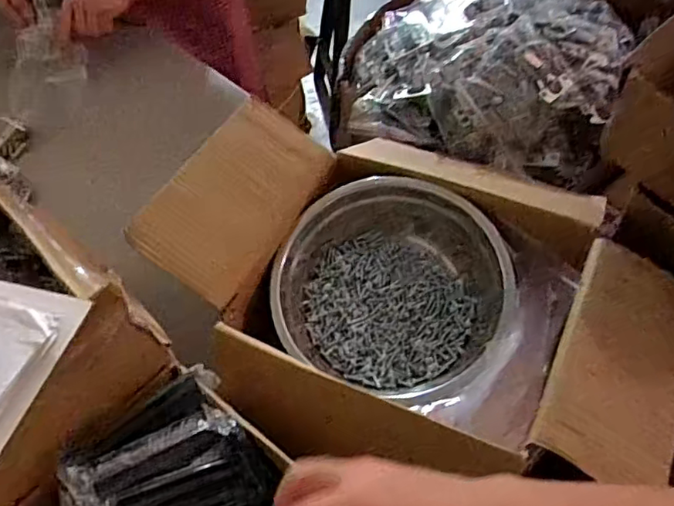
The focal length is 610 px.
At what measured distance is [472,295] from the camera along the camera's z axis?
682mm

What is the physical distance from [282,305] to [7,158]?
0.548m

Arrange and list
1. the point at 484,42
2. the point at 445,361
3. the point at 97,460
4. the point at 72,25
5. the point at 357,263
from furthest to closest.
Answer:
the point at 72,25
the point at 484,42
the point at 357,263
the point at 445,361
the point at 97,460

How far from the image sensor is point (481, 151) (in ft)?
2.709

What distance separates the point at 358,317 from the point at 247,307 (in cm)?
12.3

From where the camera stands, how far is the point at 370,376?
637mm

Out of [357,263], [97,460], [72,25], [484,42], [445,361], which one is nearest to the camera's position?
[97,460]

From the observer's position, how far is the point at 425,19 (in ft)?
2.969

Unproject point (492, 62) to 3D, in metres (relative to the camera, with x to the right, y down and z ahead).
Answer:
(0.207, -0.255, 0.812)

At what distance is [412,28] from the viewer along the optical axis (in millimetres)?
914

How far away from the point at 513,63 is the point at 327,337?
0.448 meters

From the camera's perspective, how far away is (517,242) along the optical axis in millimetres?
642

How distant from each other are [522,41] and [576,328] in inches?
17.61

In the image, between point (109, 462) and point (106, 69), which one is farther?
point (106, 69)

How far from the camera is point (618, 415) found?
20.41 inches

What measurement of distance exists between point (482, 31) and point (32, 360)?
27.97 inches

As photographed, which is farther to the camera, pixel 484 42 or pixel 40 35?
pixel 40 35

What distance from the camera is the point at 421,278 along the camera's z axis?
712mm

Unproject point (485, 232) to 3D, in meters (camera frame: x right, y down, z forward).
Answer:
(0.161, -0.023, 0.661)

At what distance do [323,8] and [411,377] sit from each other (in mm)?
1677

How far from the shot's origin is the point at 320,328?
67.4 cm

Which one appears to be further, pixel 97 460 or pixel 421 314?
pixel 421 314

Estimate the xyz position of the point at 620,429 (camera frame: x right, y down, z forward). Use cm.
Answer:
(23.7, 14.7, 51.3)
